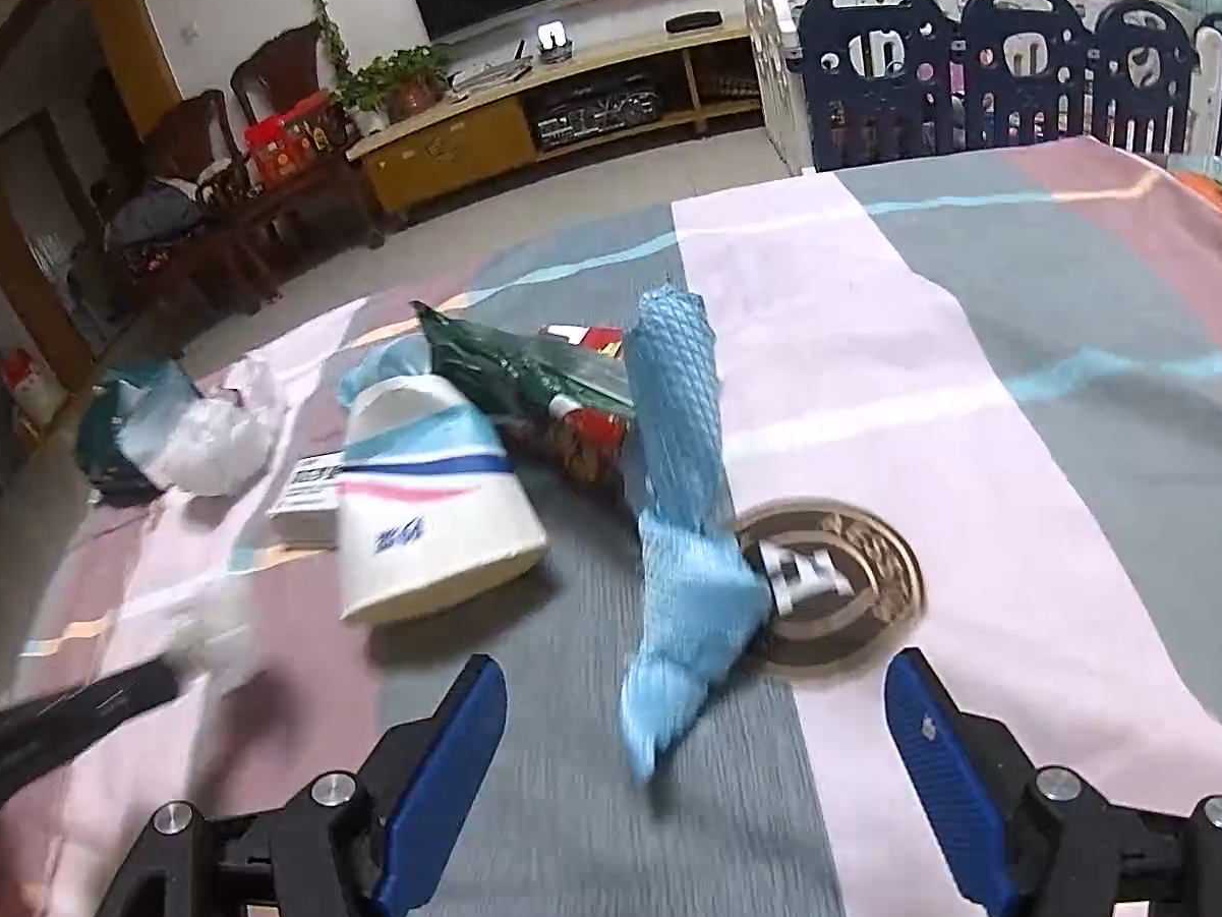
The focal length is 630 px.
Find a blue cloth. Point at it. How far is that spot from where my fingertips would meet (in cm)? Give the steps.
Where the fingertips would meet: pixel (707, 671), depth ≈ 12.9 cm
Blue cloth: pixel (706, 603), depth ≈ 18.4 cm
Ahead = object depth - fingertip depth = 18.4 - 12.9 = 5.5 cm
Right of the fingertips ≈ 0.0 cm
Down from the fingertips ≈ -0.6 cm
Total distance = √(ahead² + right² + down²) = √(5.5² + 0.0² + (-0.6)²) = 5.5 cm
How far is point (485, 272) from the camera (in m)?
0.433
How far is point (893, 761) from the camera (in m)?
0.165
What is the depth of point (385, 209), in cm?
192.0
